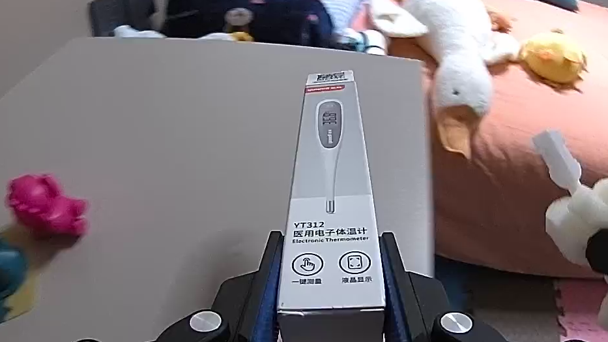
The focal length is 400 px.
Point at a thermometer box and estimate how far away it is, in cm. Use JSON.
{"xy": [330, 293], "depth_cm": 9.3}
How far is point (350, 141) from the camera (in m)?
0.155
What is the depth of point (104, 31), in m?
0.556
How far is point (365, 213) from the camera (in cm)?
11.7
